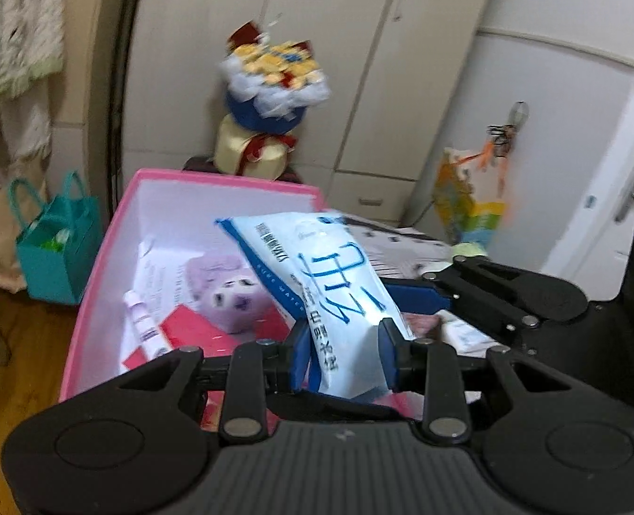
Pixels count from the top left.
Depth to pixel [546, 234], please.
Approximately 28.6 inches.
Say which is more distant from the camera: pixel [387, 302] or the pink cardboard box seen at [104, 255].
The pink cardboard box seen at [104, 255].
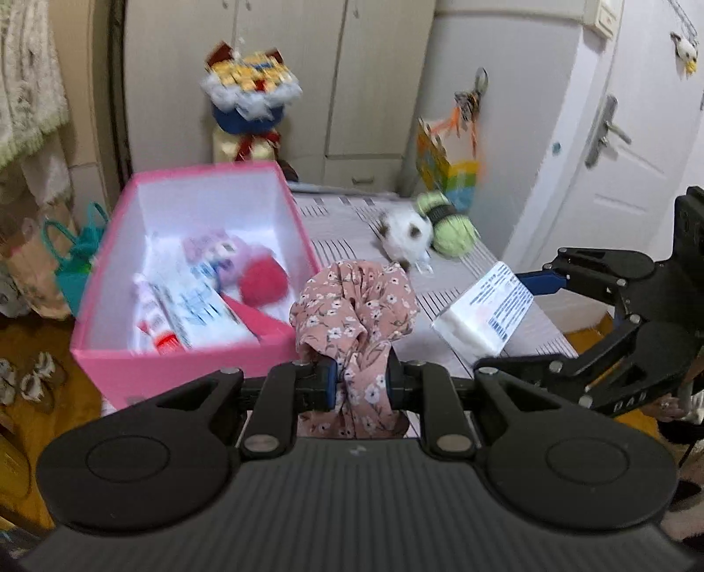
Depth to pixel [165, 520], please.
Approximately 1.3 inches.
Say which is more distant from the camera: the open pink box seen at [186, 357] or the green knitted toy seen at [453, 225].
The green knitted toy.
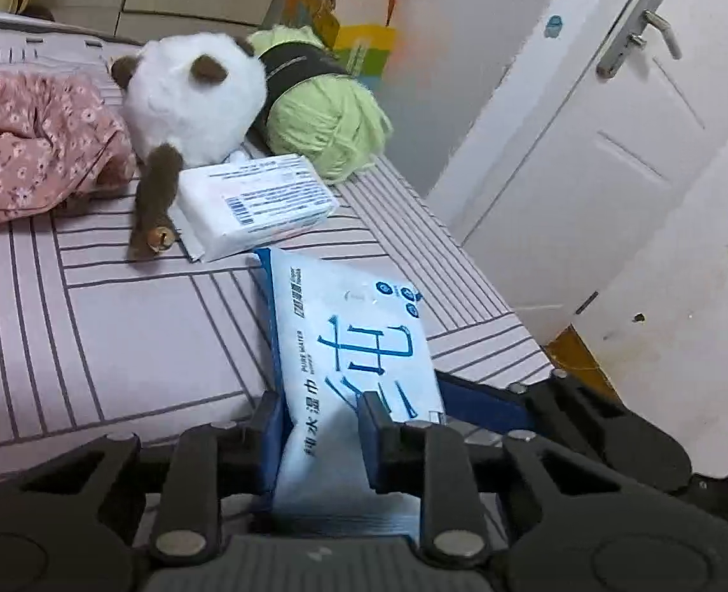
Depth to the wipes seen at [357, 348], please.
Approximately 7.1 inches.
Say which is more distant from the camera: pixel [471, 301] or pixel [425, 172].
Pixel [425, 172].
